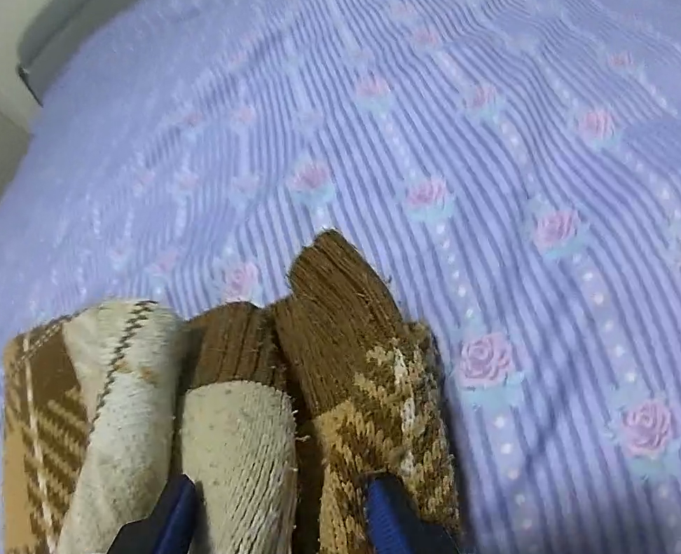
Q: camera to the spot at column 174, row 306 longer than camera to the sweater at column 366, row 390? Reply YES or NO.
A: YES
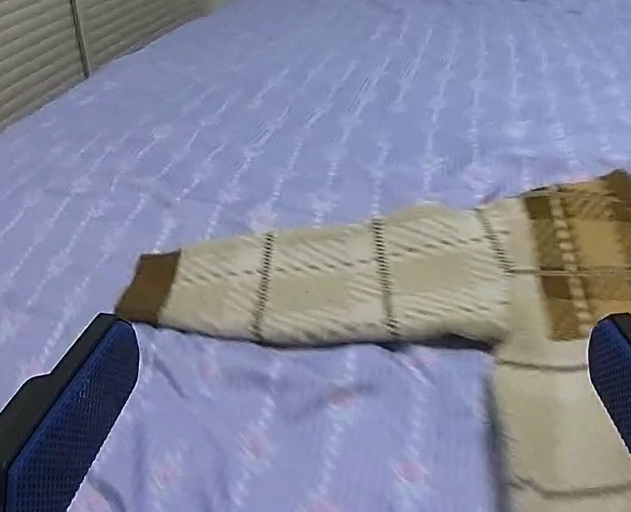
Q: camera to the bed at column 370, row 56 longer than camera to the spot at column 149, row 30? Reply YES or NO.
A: NO
